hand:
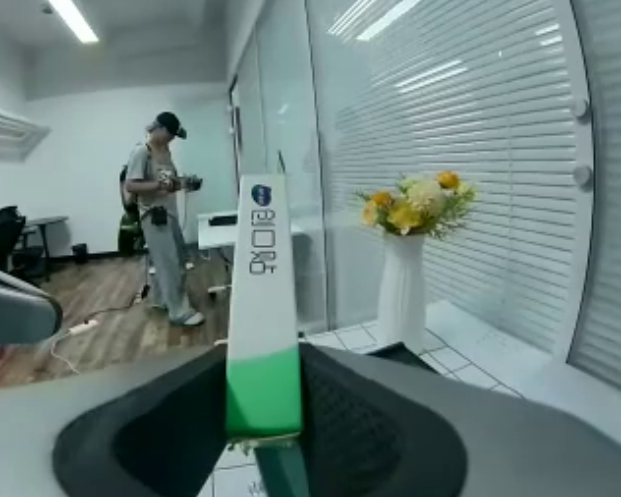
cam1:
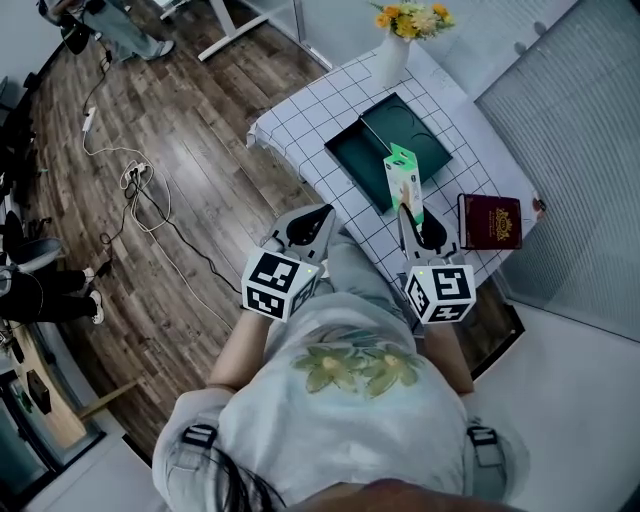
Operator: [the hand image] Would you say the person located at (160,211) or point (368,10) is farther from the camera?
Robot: person located at (160,211)
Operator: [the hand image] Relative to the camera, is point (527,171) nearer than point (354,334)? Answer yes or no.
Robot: Yes.
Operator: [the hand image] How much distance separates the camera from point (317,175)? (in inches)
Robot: 56.4
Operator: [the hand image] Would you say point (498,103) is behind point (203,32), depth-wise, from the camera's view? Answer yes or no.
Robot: No.
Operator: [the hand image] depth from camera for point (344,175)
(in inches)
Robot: 47.3
